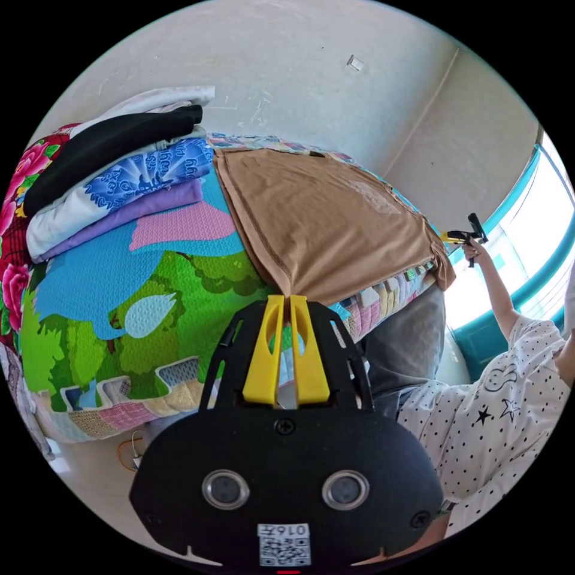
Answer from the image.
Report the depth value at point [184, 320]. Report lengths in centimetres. About 15.6 cm.
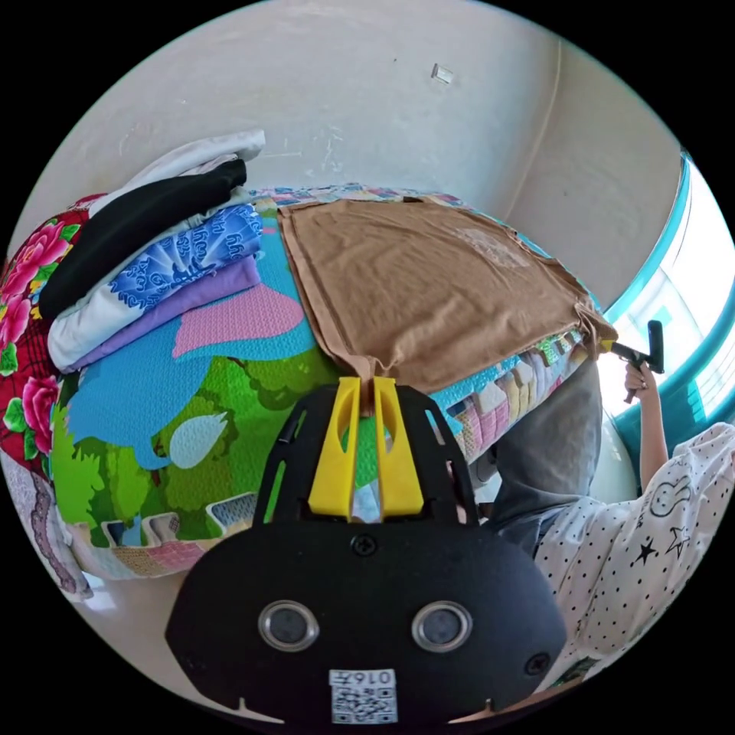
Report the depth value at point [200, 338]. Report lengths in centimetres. About 20.8 cm.
